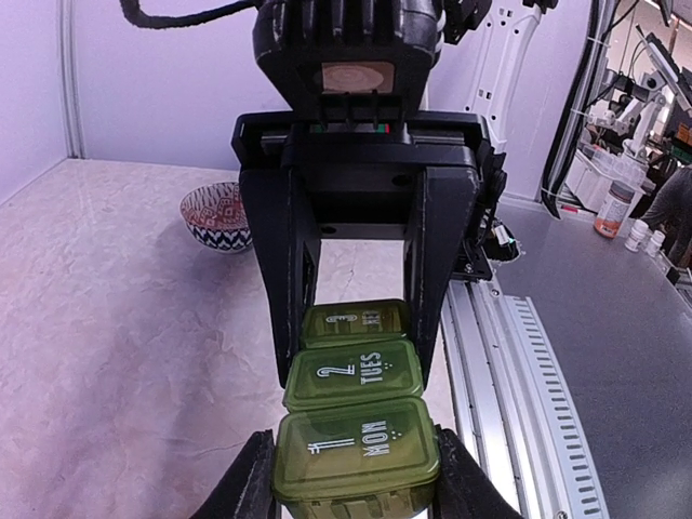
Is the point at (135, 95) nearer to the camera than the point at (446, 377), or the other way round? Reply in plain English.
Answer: The point at (446, 377) is closer to the camera.
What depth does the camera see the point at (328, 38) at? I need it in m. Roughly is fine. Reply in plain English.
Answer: That's 0.09 meters.
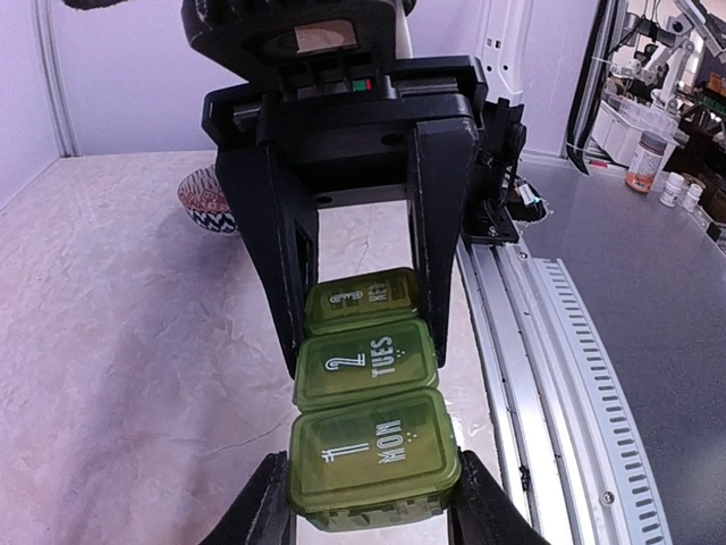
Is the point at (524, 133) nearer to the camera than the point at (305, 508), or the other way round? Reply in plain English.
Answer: The point at (305, 508) is closer to the camera.
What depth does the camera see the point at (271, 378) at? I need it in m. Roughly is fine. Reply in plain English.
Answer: That's 0.30 meters.
